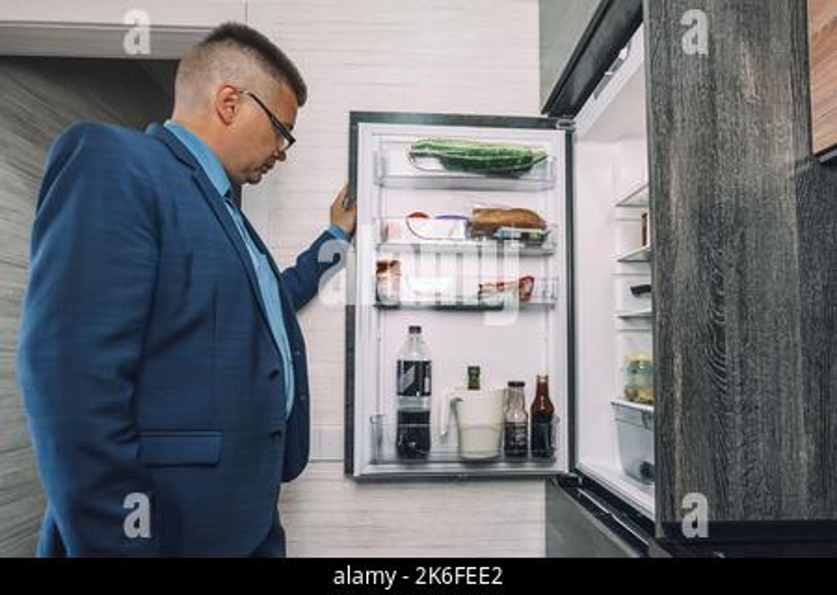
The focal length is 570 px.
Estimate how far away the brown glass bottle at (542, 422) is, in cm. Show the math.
Endpoints: (542, 375), (542, 459)
Physical size ≈ 17.1 cm
Apparent size = 459 - 375 = 84 px
Distance from the camera = focal length × physical size / apparent size = 570 × 17.1 / 84 = 116.0 cm
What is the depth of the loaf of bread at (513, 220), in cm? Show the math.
Endpoints: (469, 220), (545, 221)
Physical size ≈ 15.1 cm
Apparent size = √((545 - 469)² + (221 - 220)²) = 76 px
Distance from the camera = focal length × physical size / apparent size = 570 × 15.1 / 76 = 113.2 cm
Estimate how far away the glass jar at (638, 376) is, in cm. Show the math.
Endpoints: (639, 354), (639, 403)
Physical size ≈ 9.0 cm
Apparent size = 403 - 354 = 49 px
Distance from the camera = focal length × physical size / apparent size = 570 × 9.0 / 49 = 104.7 cm
